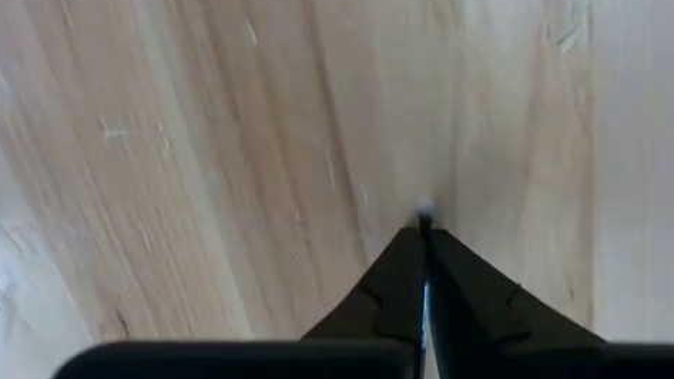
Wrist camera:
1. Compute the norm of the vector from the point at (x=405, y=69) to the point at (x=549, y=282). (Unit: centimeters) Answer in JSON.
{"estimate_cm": 5.6}
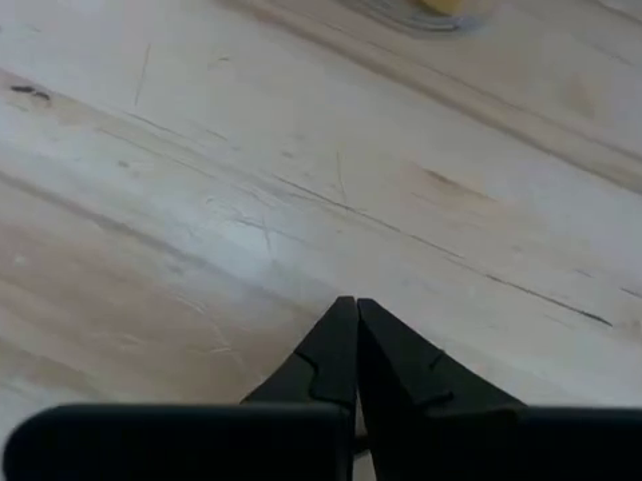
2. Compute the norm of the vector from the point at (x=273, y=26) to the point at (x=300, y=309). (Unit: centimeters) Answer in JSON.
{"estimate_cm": 8.0}
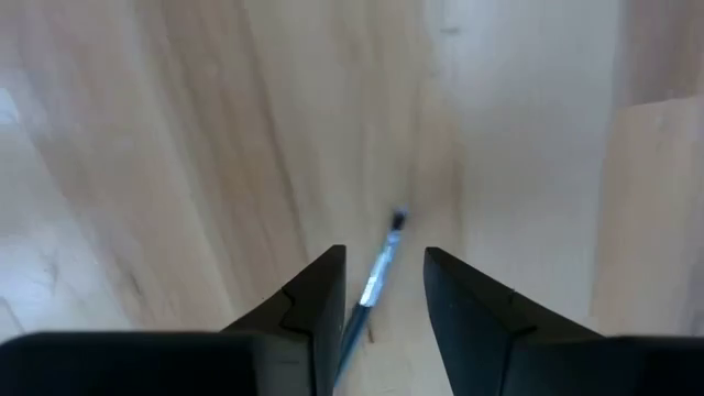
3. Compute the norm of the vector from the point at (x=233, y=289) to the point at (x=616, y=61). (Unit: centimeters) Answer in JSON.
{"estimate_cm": 13.8}
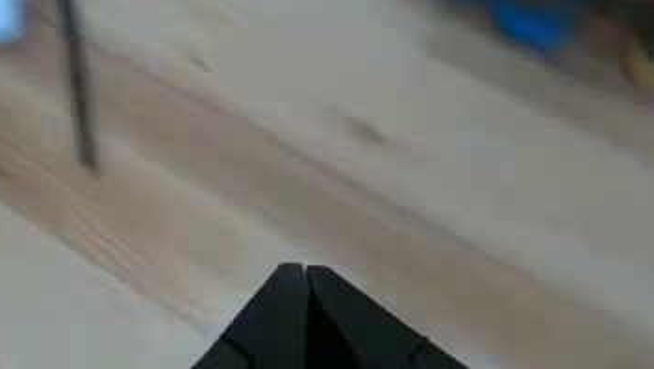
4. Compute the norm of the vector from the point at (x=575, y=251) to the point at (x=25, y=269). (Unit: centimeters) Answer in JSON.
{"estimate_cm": 19.2}
